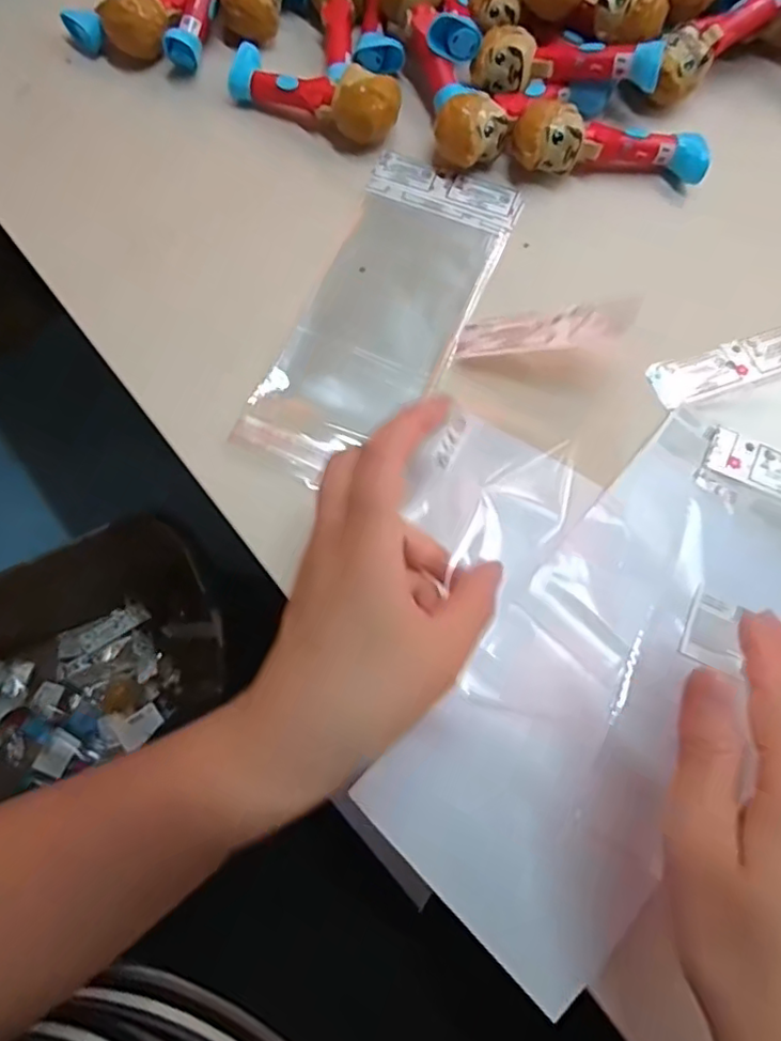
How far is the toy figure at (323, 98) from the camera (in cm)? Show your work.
Opposite edges: (233, 59), (397, 119)
Physical size ~ 12.4 cm
Size in pixels = sqrt((397 - 233)**2 + (119 - 59)**2) = 175 px
Focal length ~ 640 px
Depth = focal length * physical size / size in pixels = 640 * 12.4 / 175 = 45.3 cm
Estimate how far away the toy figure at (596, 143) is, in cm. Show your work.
Opposite edges: (510, 134), (710, 154)
Physical size ~ 13.5 cm
Size in pixels = sqrt((710 - 510)**2 + (154 - 134)**2) = 201 px
Depth = focal length * physical size / size in pixels = 640 * 13.5 / 201 = 43.0 cm
